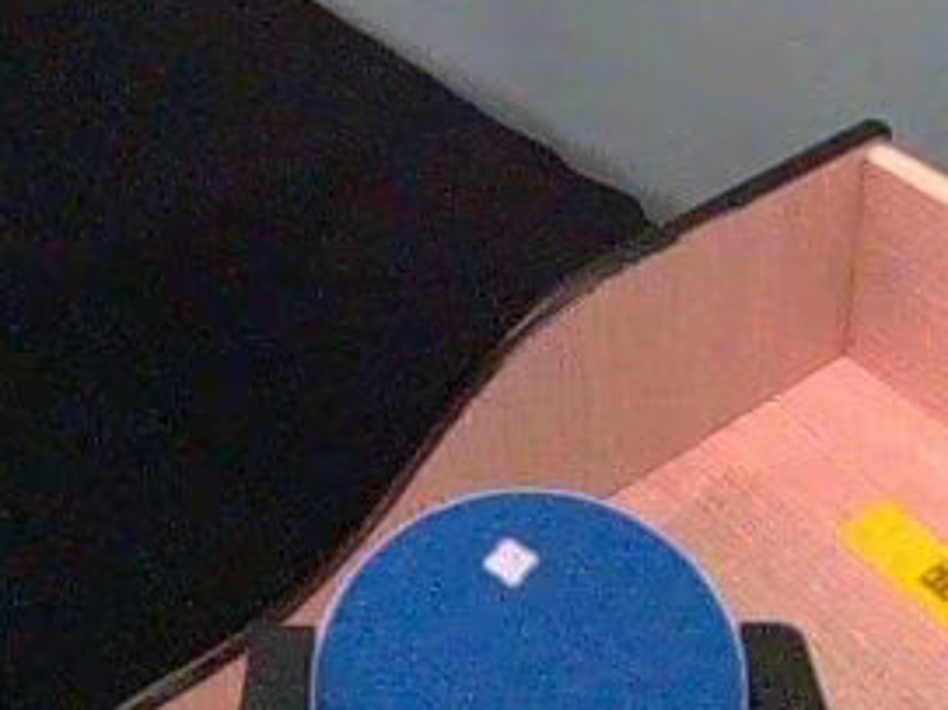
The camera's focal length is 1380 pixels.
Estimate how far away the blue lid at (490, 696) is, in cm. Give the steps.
Real size ≈ 4.7 cm
Endpoints: (313, 696), (746, 696)
Apparent size = 746 − 313 = 433 px
Distance = focal length × real size ÷ apparent size = 1380 × 4.7 ÷ 433 = 15.0 cm
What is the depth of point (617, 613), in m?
0.153
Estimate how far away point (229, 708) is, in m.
0.236
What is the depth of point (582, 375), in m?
0.248
